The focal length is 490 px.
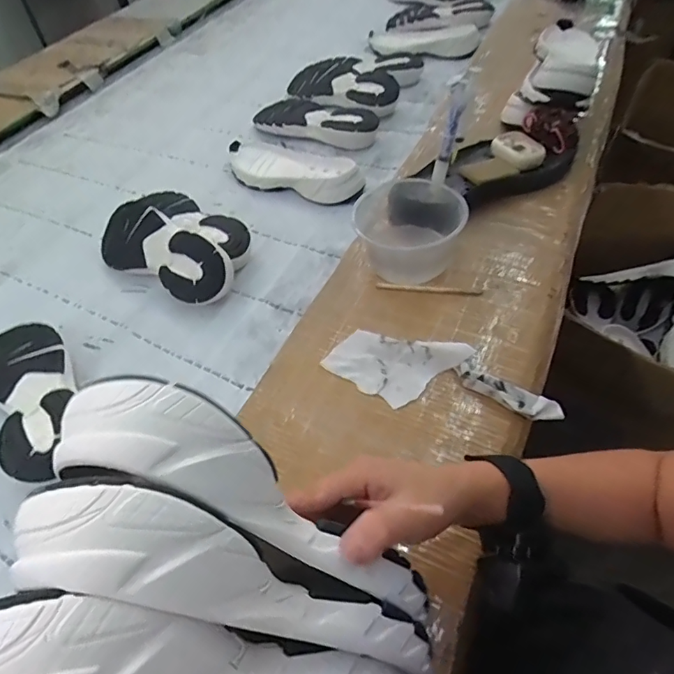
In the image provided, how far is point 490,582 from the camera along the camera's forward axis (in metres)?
0.332

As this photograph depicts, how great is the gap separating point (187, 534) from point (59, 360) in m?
0.457

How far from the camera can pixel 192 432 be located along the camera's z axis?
22.1 cm

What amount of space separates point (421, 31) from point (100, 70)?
79.3cm

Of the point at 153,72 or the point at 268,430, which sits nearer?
the point at 268,430

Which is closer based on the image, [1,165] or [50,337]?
[50,337]

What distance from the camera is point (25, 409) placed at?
0.532 meters

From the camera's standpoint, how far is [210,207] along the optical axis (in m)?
0.835

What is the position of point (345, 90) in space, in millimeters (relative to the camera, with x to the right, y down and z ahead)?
(16, -500, 989)

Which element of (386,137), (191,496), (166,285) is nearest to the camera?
(191,496)

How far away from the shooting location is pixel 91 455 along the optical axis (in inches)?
8.24

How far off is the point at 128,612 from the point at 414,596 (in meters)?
0.164

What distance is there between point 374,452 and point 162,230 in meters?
0.437

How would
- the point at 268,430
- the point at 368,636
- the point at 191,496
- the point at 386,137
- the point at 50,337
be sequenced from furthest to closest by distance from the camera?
1. the point at 386,137
2. the point at 50,337
3. the point at 268,430
4. the point at 368,636
5. the point at 191,496

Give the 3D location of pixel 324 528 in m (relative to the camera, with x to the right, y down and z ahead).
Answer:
(-0.007, 0.104, 0.264)

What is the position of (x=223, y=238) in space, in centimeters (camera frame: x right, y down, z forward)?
(-16.2, -14.1, 69.8)

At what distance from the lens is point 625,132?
114.9 cm

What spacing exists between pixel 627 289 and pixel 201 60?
1.141 meters

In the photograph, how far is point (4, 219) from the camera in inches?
33.05

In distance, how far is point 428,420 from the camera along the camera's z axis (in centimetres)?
48.6

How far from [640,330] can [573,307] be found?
0.139 m

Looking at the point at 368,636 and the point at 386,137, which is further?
the point at 386,137

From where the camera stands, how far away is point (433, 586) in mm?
393
